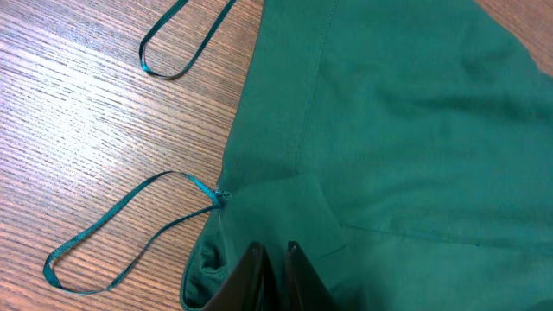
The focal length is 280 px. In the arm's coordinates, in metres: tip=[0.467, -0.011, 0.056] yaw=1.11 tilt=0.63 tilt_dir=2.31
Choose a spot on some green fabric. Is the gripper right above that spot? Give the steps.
Green fabric: pixel (389, 168)
Going straight down, the gripper lands at: (246, 231)
Error right in the image ≈ 0.089 m
Error up in the image ≈ 0.037 m
Image right, in the arm's axes = (cos(yaw), sin(yaw)) = (cos(1.11), sin(1.11)) = (0.445, 0.896)
Image up, in the arm's axes = (-sin(yaw), cos(yaw)) = (-0.896, 0.445)
Move = error right × image right + error up × image up = 0.089 × (0.445, 0.896) + 0.037 × (-0.896, 0.445) = (0.006, 0.096) m
Goal = tip + move = (0.467, -0.011) + (0.006, 0.096) = (0.473, 0.085) m
Length of the move = √(0.006² + 0.096²) = 0.096 m
Lined up (within 0.02 m)? 0.096 ≥ 0.02, so no
